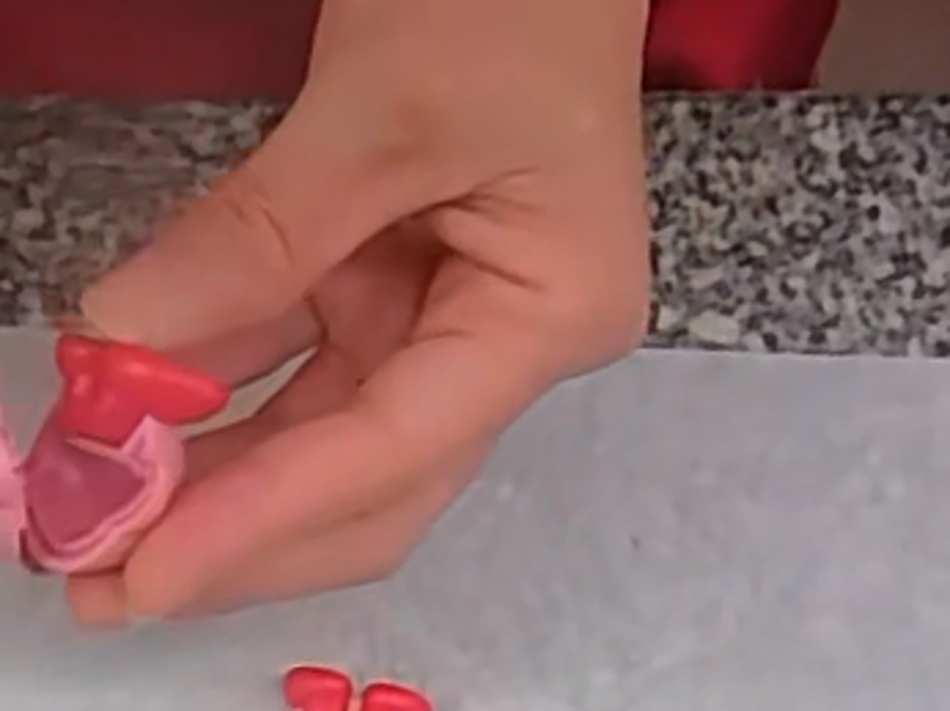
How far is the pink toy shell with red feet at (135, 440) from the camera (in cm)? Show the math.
Edge pixels: (144, 348), (79, 575)
Actual span ~ 3.4 cm
Span in pixels = sqrt((144 - 79)**2 + (575 - 348)**2) = 236 px
Focal length ~ 1530 px
Distance = focal length * actual span / span in pixels = 1530 * 3.4 / 236 = 22.0 cm
